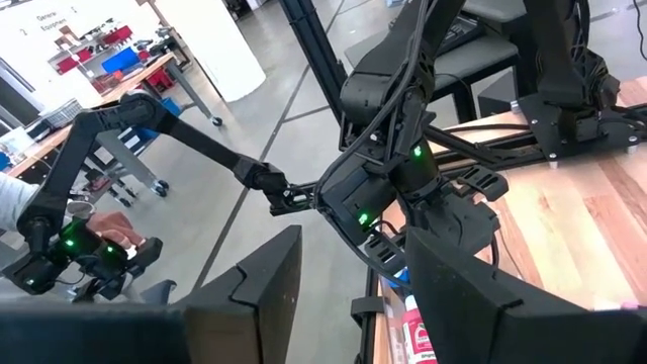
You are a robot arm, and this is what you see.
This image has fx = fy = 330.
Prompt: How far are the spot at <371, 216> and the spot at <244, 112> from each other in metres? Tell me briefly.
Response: Roughly 3.92 m in a straight line.

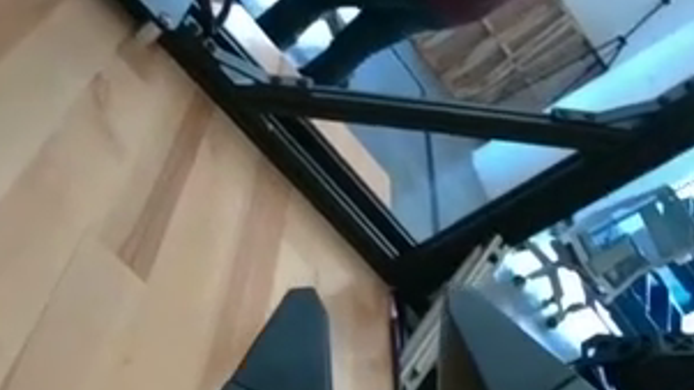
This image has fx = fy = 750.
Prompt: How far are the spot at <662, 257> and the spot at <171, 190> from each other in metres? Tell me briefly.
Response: Roughly 4.47 m in a straight line.

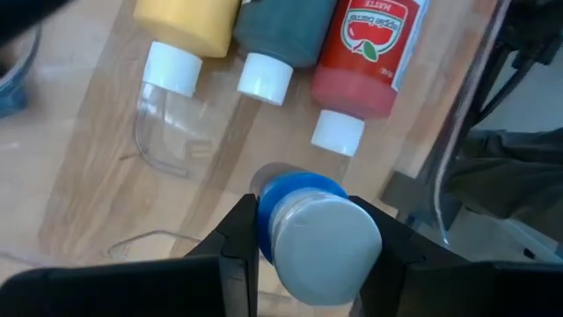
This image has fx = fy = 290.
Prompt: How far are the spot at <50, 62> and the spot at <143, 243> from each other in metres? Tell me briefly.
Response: Roughly 0.13 m in a straight line.

